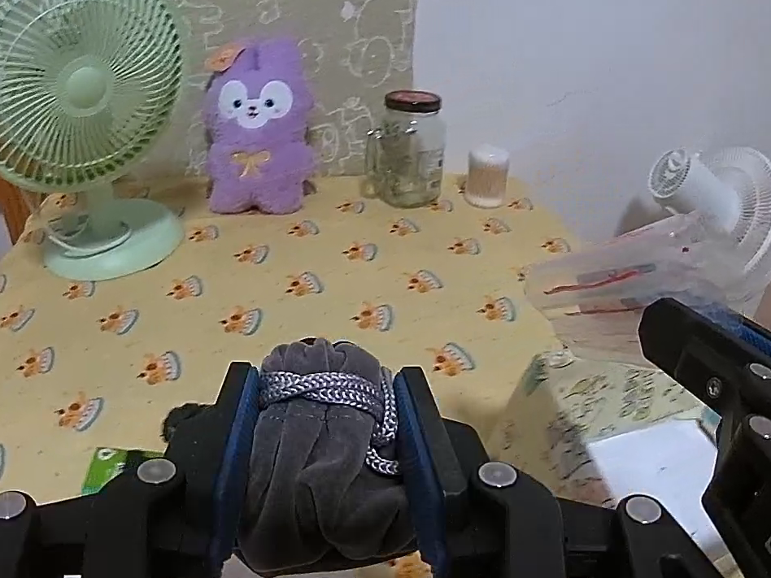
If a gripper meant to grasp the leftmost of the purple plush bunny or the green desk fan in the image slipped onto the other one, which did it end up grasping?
the purple plush bunny
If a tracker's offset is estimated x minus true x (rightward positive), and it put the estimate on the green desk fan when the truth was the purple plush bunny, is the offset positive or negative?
negative
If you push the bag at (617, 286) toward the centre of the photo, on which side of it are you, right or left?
right
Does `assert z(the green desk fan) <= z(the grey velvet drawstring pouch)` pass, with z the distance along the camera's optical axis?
no
